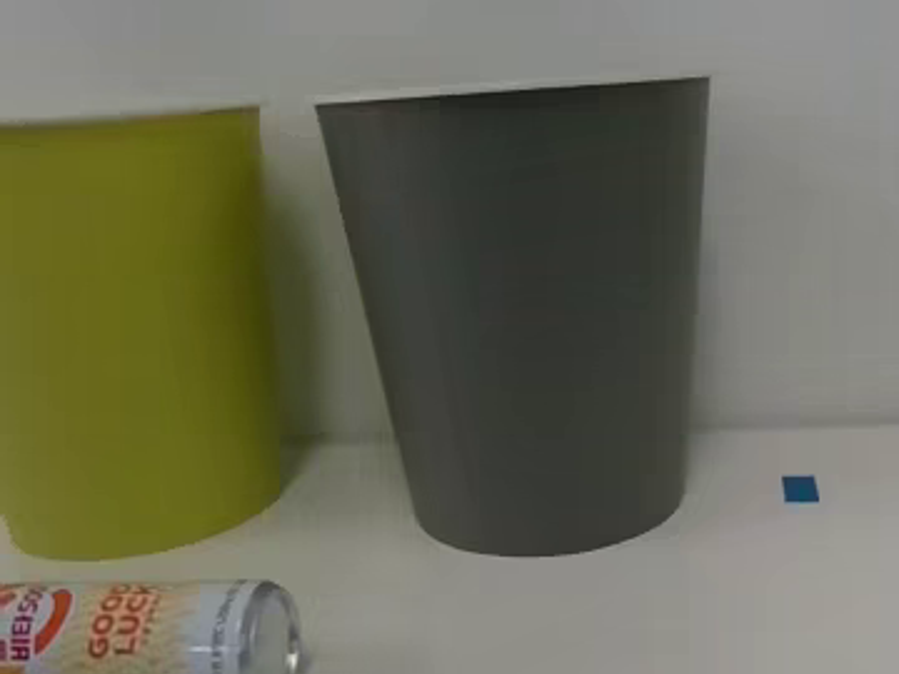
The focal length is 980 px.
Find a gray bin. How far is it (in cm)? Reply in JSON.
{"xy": [530, 310], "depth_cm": 45.3}
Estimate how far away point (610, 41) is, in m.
0.576
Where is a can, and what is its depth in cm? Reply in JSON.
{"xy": [146, 650], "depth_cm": 36.1}
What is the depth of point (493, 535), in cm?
50.5
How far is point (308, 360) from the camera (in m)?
0.667
